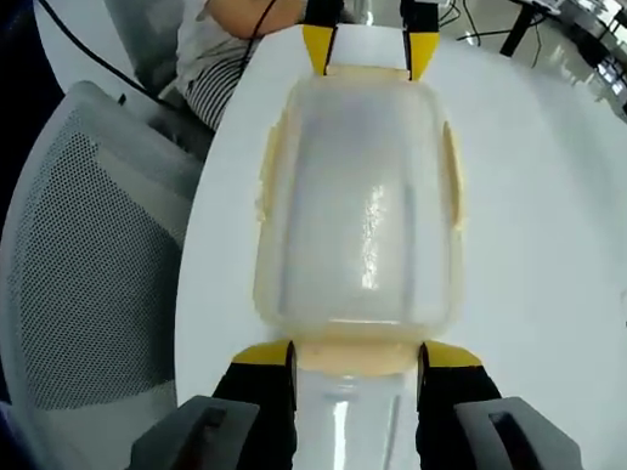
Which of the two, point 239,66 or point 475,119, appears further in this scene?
point 239,66

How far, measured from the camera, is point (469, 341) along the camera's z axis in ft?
0.603

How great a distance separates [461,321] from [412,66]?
213 mm

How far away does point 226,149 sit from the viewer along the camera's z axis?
0.861 ft

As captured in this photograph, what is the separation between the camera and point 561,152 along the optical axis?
229mm

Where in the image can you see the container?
[361,214]

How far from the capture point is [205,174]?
0.839ft

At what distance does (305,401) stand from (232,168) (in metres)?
0.232

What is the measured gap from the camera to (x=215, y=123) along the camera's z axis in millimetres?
512

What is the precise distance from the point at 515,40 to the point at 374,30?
0.437 m

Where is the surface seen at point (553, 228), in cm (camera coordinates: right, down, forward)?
(27.6, -0.5, 20.2)

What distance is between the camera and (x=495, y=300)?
0.191 metres

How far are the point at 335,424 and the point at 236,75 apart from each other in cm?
61.2

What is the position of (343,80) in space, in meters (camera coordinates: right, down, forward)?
(0.019, -0.116, 0.168)

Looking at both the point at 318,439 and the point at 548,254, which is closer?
the point at 318,439

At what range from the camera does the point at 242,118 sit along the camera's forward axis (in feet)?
0.900

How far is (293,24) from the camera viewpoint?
33.5 centimetres

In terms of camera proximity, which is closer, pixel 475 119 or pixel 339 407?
pixel 339 407
